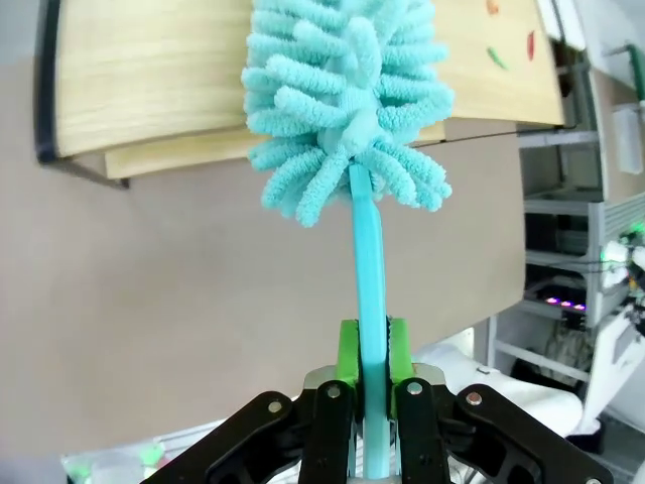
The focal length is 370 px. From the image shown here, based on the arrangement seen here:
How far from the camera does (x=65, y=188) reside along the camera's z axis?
397 mm

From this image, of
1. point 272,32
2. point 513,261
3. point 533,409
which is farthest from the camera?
point 513,261

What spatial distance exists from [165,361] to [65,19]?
0.47 metres

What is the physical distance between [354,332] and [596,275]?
1.77 meters

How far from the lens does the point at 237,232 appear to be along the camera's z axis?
511mm

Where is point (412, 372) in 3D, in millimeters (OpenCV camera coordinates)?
(30, 43, 117)

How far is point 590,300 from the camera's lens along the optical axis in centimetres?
141.7

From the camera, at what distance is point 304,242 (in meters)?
0.56

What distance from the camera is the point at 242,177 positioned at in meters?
0.50

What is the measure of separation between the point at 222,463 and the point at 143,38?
0.18 m

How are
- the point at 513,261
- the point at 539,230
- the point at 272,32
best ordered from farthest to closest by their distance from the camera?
the point at 539,230, the point at 513,261, the point at 272,32

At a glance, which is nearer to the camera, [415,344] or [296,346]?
[296,346]

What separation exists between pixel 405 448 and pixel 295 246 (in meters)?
0.48

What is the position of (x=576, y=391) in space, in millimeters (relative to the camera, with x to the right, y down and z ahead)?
(1613, 923, 1812)

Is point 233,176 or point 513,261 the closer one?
point 233,176

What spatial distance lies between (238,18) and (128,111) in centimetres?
7.2

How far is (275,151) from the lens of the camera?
0.14 metres

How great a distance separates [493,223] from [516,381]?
0.35 metres

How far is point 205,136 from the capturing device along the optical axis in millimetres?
325

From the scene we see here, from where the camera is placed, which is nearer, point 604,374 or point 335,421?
point 335,421

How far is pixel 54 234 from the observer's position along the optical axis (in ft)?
1.31

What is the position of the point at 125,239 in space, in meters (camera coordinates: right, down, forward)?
(-0.268, -0.010, 0.444)

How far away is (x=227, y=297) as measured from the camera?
0.51 metres
